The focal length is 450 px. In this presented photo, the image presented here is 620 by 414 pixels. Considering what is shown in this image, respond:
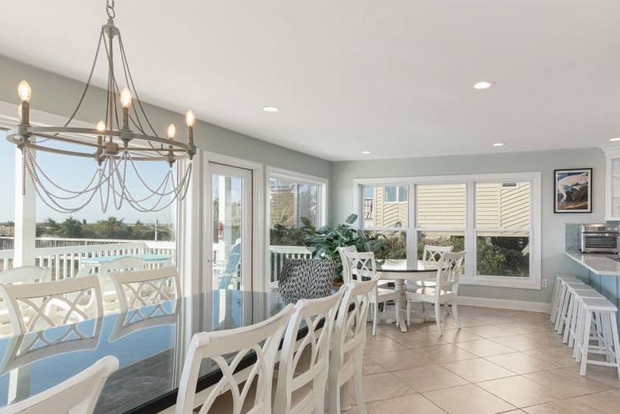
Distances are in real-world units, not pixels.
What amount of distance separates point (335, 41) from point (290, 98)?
48.9 inches

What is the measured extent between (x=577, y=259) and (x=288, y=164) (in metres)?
3.91

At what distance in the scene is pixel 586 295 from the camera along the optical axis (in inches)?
151

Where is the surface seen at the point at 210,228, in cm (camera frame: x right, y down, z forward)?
(-104, 25, 491)

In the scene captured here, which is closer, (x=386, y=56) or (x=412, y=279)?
(x=386, y=56)

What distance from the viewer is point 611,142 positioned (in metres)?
5.40

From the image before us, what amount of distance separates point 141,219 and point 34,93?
1595mm

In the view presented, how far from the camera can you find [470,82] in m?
3.35

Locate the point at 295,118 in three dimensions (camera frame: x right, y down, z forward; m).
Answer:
(-0.12, -0.88, 4.62)

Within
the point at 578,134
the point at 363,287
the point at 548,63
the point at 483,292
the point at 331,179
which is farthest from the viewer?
the point at 331,179

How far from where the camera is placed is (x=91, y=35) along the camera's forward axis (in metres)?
2.80

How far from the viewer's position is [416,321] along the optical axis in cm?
561

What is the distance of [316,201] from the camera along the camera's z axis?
24.5 ft

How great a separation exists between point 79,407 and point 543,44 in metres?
2.89

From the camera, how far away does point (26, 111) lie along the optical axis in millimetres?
1744

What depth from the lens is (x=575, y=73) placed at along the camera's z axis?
3.09m

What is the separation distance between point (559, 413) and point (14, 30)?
405 cm

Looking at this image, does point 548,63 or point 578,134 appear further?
point 578,134

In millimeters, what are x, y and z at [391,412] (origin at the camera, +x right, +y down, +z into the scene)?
(548, 1367, 2831)

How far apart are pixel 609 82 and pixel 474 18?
1.65 metres

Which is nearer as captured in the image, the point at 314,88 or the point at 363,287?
the point at 363,287

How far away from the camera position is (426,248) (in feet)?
22.0

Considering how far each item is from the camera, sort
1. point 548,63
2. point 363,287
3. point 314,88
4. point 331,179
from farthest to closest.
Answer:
point 331,179
point 314,88
point 548,63
point 363,287
